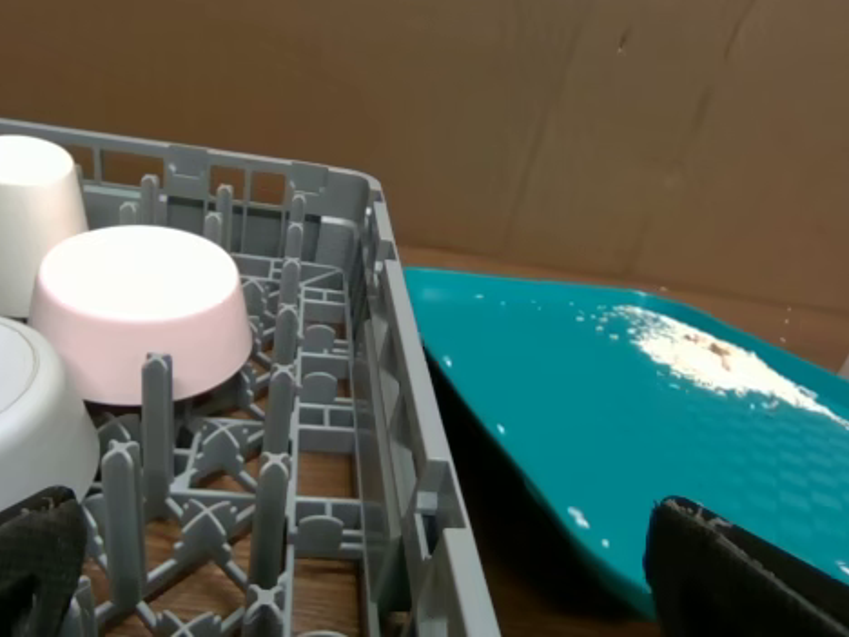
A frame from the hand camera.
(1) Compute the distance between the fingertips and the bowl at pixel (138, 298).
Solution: 8.6 inches
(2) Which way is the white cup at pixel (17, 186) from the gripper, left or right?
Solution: left
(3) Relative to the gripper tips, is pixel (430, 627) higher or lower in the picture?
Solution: lower
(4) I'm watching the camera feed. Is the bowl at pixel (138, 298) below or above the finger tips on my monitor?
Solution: above
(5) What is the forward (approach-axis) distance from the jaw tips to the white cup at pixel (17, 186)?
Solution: 8.9 inches
